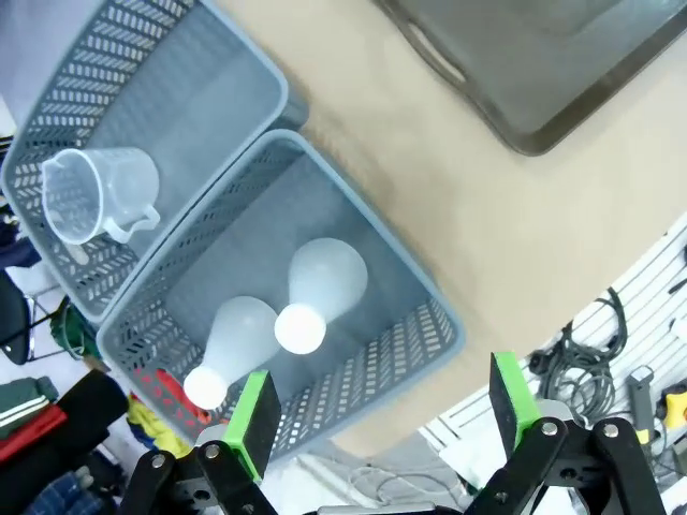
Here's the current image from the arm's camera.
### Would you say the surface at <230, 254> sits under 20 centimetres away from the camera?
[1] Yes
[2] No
2

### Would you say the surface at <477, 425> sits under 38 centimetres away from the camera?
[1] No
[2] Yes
1

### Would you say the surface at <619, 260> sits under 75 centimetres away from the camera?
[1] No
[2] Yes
2

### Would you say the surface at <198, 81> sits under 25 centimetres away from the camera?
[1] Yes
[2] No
2

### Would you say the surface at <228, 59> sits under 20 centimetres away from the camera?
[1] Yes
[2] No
2

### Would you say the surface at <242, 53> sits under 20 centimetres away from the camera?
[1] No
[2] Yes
1

